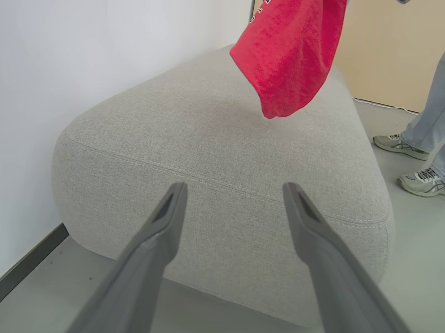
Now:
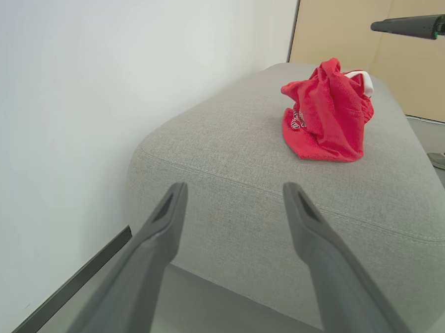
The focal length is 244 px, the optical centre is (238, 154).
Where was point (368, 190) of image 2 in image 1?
[305, 174]
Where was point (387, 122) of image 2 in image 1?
[332, 106]
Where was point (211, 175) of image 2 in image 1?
[142, 163]
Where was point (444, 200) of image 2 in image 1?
[378, 183]
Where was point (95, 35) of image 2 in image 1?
[1, 2]
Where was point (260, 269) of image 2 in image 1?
[199, 259]
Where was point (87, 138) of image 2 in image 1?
[1, 123]
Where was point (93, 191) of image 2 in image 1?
[16, 184]
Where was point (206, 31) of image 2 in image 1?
[148, 4]
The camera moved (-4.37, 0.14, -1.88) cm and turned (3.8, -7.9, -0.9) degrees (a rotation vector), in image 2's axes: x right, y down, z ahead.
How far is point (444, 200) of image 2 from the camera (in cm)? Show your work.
Match in image 1: (378, 183)
Lens distortion: too large to triangulate
Depth: about 33.4 cm
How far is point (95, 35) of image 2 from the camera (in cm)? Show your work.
Match in image 1: (1, 2)
Lens distortion: too large to triangulate
Depth: about 38.2 cm
